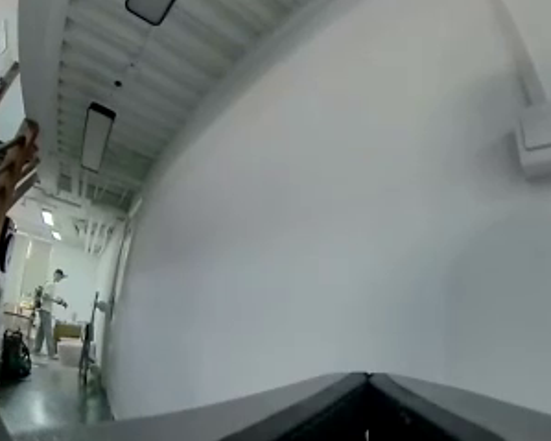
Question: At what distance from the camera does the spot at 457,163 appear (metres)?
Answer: The camera is 0.331 metres from the spot at 457,163.

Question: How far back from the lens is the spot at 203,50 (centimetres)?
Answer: That's 157.0 centimetres.

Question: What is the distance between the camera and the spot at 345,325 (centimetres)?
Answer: It's roughly 41.3 centimetres from the lens.

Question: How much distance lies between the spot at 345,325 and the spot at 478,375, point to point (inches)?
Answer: About 8.5 inches apart.

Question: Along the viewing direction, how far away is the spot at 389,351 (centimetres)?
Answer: 33.7 centimetres or so.

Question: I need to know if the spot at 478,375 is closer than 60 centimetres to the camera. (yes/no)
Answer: yes

